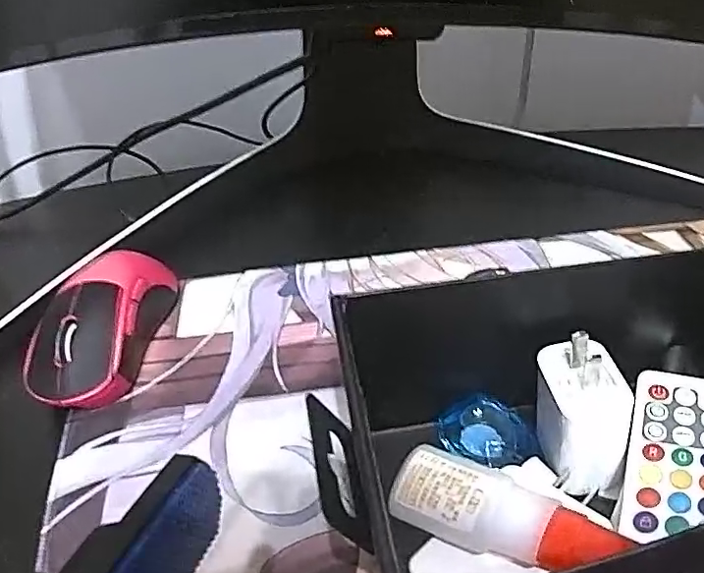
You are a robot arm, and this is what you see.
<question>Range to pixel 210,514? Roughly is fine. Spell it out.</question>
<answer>one hundred ten millimetres</answer>
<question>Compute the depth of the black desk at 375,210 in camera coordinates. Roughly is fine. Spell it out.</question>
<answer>four hundred two millimetres</answer>
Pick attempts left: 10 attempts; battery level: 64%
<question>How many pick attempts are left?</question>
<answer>There are 10 pick attempts left.</answer>
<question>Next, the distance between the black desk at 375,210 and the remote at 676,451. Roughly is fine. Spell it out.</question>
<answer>two hundred sixty-two millimetres</answer>
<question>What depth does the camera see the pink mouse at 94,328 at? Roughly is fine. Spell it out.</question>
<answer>two hundred sixty-seven millimetres</answer>
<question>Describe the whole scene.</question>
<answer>A dark desk holds a monitor stand, a computer mouse and a mat printed with an anime-style picture. An open black box in front contains several small items, including a bottle, a white plug, a blue object and a remote with colored buttons. Black cables run behind the stand.</answer>
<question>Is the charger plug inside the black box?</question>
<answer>Yes, it is.</answer>
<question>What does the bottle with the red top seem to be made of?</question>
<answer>Translucent plastic</answer>
